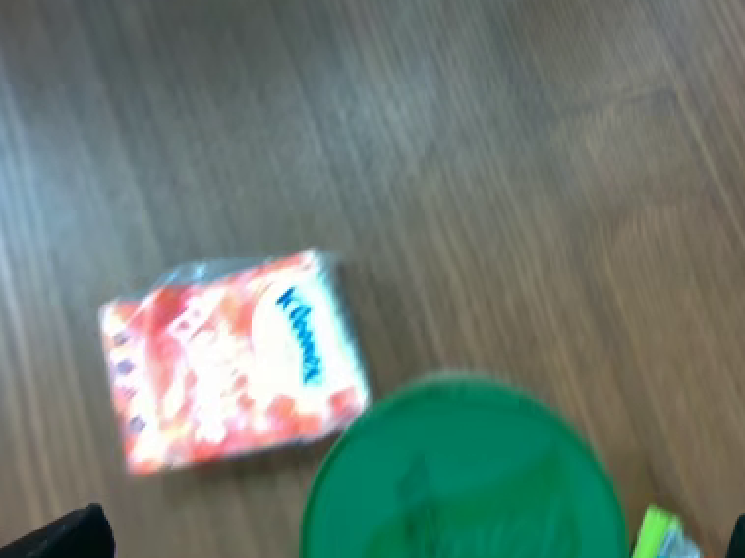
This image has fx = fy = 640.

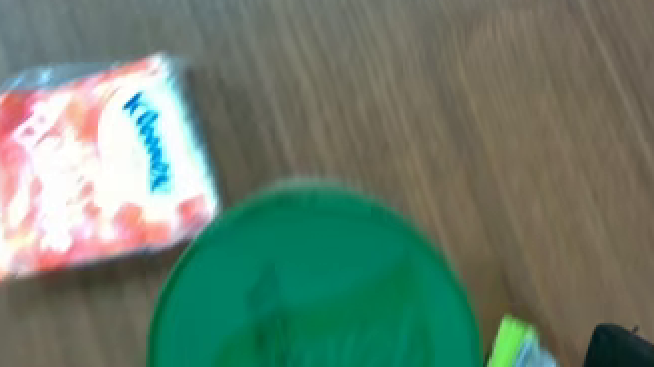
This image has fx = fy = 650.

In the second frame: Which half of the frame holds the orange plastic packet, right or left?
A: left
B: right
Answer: A: left
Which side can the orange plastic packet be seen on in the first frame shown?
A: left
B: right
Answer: A: left
